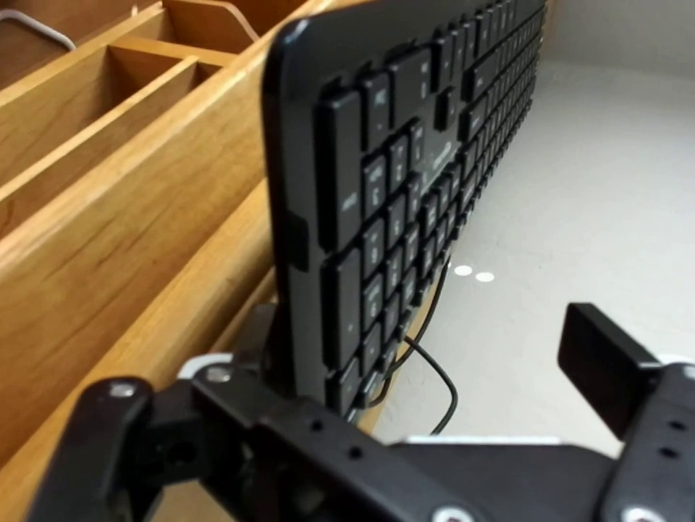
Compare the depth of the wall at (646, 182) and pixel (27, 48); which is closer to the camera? Of pixel (27, 48) and the wall at (646, 182), the one nearer the lens is pixel (27, 48).
